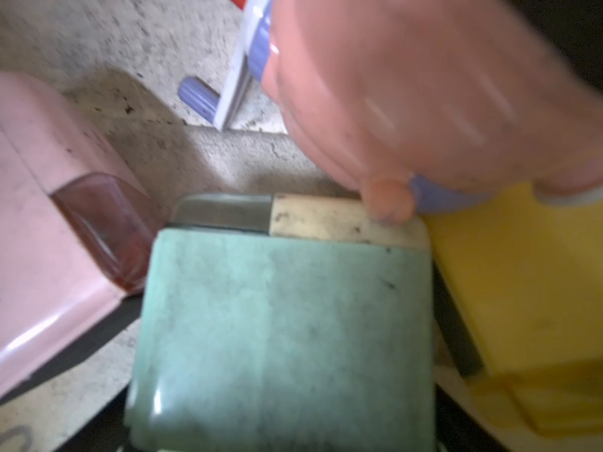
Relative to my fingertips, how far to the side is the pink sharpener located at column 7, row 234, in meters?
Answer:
left: 0.079 meters
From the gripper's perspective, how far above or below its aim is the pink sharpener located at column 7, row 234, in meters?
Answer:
up: 0.053 meters
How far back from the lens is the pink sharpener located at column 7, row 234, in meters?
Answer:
0.072 meters
